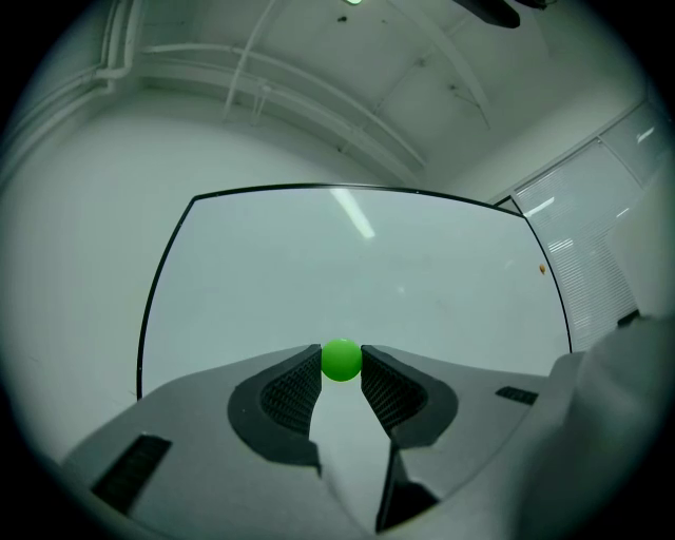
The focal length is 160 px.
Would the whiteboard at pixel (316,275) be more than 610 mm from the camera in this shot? no
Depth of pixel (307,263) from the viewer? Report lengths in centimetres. 27.8 cm
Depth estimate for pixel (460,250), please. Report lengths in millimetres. 309 mm
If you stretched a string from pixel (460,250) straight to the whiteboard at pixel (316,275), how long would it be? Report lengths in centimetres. 32.0 cm
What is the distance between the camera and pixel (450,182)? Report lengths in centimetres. 164.5 cm
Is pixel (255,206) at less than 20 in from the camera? yes
